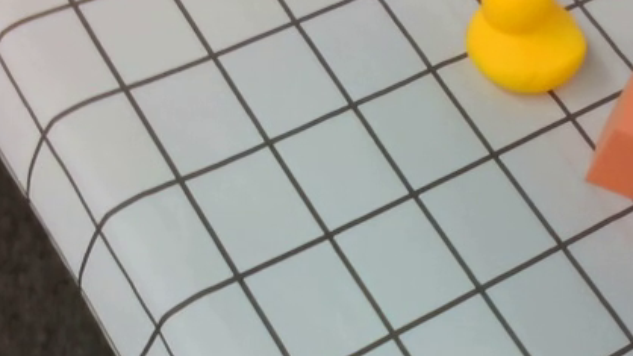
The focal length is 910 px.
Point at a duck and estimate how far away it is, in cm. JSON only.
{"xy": [524, 29], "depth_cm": 37.8}
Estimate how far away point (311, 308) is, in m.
0.35
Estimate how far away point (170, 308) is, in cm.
35.3
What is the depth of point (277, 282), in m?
0.36
